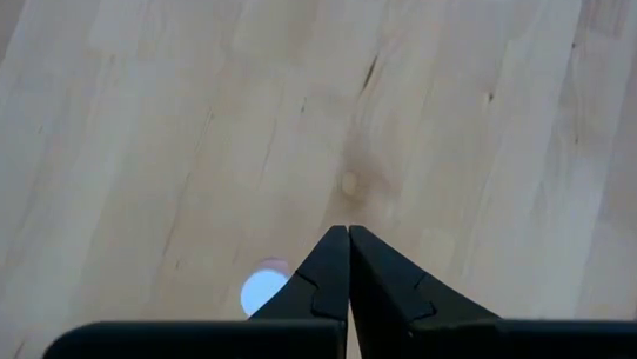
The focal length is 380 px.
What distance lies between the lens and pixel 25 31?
0.253 metres

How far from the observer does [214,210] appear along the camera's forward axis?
25.5cm

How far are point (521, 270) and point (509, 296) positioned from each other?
20 millimetres

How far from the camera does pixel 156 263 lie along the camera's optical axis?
24.9cm

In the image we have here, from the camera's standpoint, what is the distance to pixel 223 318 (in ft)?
0.821

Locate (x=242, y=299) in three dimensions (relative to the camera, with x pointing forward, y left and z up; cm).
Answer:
(19.3, 3.9, -6.1)

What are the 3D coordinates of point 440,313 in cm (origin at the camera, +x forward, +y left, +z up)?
(6.1, -1.9, -2.1)

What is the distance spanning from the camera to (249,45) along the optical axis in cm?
26.5

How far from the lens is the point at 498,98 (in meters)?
0.277

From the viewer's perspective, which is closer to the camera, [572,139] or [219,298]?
[219,298]

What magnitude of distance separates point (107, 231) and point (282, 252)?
0.385ft

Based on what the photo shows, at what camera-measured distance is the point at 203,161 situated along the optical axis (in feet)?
0.842

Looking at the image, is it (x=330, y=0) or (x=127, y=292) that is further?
(x=330, y=0)

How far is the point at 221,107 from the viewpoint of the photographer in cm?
26.0

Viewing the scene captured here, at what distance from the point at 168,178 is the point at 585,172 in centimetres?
29.7

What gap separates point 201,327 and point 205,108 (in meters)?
0.242

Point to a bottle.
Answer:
(262, 291)

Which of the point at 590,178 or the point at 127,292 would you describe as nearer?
the point at 127,292
